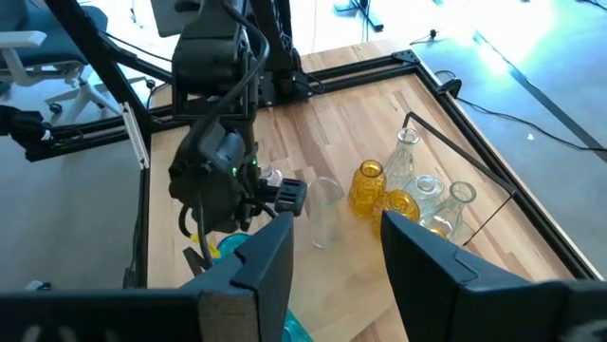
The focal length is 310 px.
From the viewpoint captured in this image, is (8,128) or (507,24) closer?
(8,128)

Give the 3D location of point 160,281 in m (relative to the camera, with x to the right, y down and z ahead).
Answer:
(-0.272, 0.202, 0.559)

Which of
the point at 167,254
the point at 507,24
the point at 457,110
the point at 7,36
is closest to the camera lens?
the point at 167,254

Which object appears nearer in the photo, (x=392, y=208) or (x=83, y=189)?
(x=392, y=208)

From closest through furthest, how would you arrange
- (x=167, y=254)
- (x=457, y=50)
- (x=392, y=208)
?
(x=392, y=208) < (x=167, y=254) < (x=457, y=50)

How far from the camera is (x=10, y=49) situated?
145.8 centimetres

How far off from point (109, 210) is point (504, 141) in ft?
7.372

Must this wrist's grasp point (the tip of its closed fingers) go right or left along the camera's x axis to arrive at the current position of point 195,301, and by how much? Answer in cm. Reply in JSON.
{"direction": "left", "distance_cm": 2.3}

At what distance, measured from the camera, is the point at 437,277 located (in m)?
0.067

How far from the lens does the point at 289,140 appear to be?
740mm

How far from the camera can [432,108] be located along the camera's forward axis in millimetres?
776

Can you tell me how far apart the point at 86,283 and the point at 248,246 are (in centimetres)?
173.7

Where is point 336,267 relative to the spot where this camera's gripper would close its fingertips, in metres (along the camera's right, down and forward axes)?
(0.034, 0.143, 0.406)

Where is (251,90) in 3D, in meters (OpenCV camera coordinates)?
(-0.058, -0.081, 0.311)

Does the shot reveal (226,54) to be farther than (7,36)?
No

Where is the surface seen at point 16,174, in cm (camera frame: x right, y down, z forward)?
(-172.9, 2.0, 179.9)

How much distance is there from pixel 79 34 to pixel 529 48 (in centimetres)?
281.1

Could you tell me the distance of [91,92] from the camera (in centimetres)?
197.8

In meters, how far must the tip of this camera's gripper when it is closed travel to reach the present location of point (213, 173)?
0.196

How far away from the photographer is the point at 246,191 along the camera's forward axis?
0.374 metres

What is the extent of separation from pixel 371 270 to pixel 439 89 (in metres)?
0.518

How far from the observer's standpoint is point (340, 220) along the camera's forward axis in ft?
1.849

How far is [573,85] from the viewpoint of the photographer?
2.050 metres

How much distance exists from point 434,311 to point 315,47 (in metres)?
2.411

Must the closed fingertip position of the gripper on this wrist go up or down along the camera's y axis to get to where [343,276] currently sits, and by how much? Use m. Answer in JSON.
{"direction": "down", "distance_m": 0.155}

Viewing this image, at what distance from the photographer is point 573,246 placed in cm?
54.3

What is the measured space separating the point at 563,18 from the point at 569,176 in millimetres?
1728
